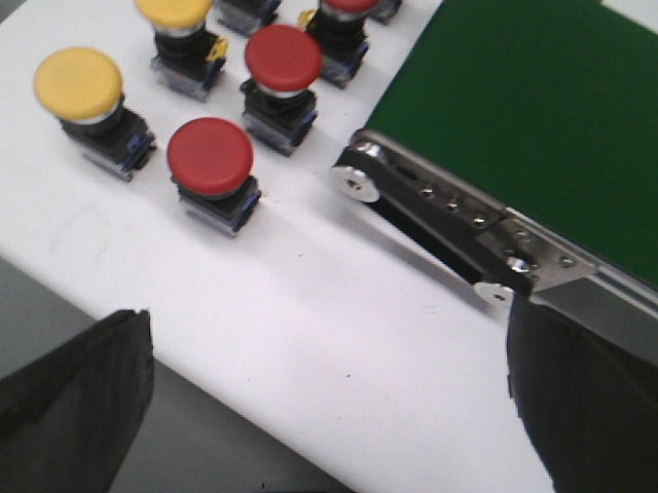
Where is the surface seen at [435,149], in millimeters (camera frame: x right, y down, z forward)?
(52, -36, 248)

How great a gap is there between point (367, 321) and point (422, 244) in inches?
2.20

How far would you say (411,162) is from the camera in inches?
9.61

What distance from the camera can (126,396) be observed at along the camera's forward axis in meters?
0.088

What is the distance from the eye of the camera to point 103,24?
32.7 centimetres

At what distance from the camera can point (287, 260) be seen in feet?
0.958

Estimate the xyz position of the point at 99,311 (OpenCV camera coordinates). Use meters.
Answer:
(-0.122, 0.047, 0.270)

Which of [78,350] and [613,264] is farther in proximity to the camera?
[613,264]

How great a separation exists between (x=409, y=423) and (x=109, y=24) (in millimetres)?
304

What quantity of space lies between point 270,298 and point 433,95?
140 mm

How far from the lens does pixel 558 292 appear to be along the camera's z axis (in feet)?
0.976

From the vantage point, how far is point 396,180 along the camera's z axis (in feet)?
0.794

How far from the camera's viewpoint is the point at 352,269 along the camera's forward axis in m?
0.295

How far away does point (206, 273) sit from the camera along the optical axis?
0.284m

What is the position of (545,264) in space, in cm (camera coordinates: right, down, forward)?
(11.1, 2.1, 26.0)

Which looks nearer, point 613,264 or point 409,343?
point 613,264

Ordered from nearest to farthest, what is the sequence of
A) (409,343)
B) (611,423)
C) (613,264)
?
(611,423) < (613,264) < (409,343)

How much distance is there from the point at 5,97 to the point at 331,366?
0.248 meters

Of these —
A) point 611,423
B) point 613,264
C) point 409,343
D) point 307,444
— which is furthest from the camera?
point 409,343

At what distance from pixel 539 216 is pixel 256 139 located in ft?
0.563

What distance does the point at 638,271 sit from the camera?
0.786ft

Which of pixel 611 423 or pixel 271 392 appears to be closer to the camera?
pixel 611 423
